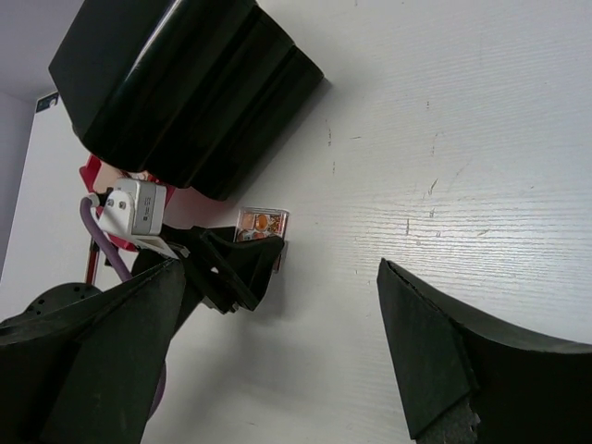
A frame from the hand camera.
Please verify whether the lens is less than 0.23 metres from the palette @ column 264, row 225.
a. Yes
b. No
b
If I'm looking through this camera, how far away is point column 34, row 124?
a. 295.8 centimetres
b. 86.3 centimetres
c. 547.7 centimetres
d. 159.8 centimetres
b
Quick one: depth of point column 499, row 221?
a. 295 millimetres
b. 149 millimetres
a
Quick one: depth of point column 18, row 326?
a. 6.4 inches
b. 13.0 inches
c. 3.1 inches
c
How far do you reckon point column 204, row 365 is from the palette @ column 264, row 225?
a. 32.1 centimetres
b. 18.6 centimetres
b
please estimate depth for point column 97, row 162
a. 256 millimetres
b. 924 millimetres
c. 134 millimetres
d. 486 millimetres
d
